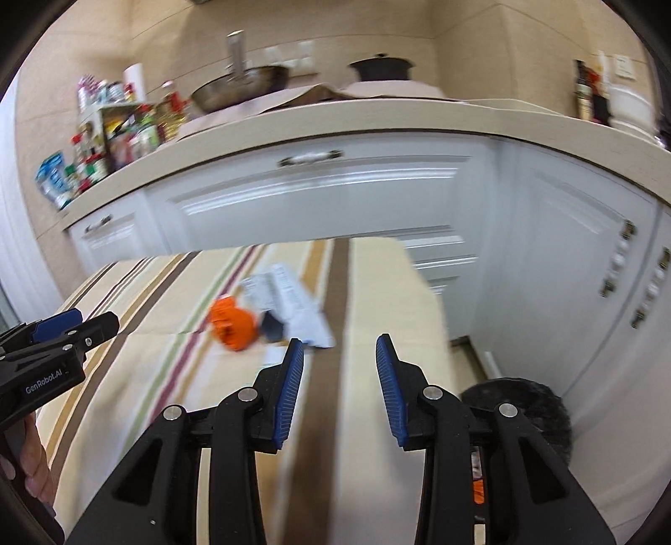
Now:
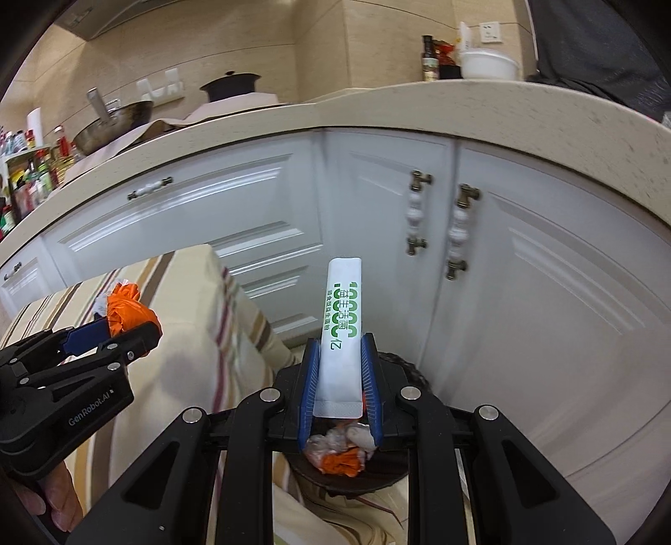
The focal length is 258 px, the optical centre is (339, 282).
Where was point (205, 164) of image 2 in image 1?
[380, 146]
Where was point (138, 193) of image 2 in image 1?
[295, 160]
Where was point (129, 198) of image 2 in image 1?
[281, 164]
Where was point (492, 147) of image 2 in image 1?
out of view
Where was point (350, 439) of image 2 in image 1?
hidden
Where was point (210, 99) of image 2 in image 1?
[361, 78]
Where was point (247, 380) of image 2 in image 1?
hidden
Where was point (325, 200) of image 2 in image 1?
[490, 211]
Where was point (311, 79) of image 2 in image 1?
[459, 78]
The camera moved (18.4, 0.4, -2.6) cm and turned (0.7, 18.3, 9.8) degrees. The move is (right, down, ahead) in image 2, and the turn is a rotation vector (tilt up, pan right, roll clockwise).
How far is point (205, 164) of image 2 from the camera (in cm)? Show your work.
Match in image 1: (380, 146)
Lens distortion: too large to triangulate
Depth: about 46.4 cm
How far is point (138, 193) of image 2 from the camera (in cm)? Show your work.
Match in image 1: (295, 160)
Lens distortion: too large to triangulate
Depth: about 40.2 cm
